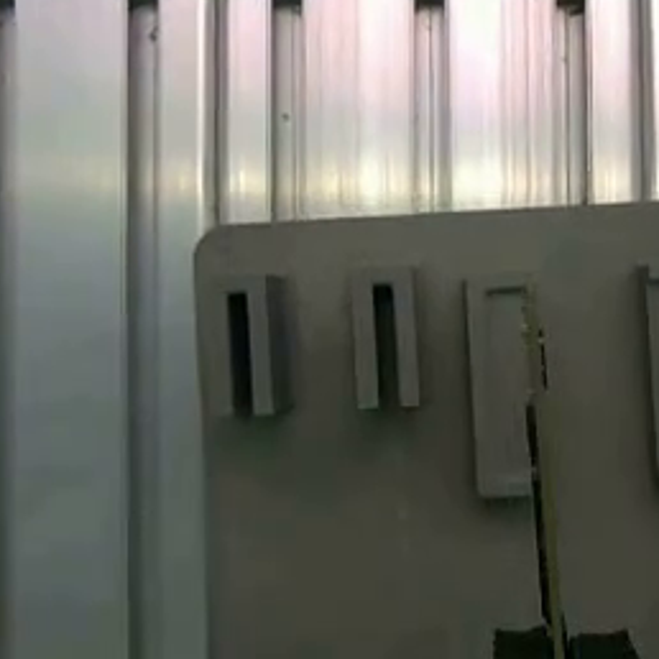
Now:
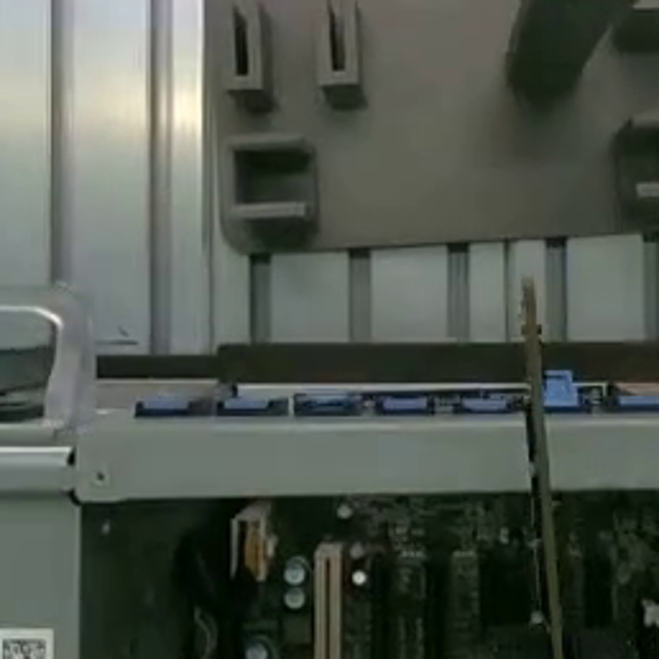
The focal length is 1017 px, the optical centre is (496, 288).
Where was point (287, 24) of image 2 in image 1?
out of view
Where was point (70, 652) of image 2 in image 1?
out of view
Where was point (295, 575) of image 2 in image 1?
out of view
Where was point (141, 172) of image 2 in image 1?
out of view
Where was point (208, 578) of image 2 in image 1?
out of view
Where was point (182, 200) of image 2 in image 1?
out of view
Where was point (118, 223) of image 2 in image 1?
out of view
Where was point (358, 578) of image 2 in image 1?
out of view
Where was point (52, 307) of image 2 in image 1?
out of view
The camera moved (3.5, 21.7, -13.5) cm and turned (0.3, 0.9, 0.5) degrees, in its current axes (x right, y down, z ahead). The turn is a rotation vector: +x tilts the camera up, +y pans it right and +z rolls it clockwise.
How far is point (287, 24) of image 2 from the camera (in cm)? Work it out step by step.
Same point in image 1: out of view, so can't triangulate
Depth ≈ 40.4 cm
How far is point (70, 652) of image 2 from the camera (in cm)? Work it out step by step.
Same point in image 1: out of view, so can't triangulate
Depth ≈ 23.8 cm
